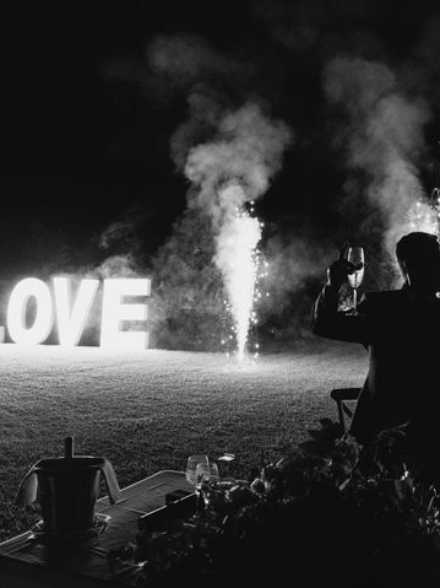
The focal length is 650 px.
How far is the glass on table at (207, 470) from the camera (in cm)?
283.8
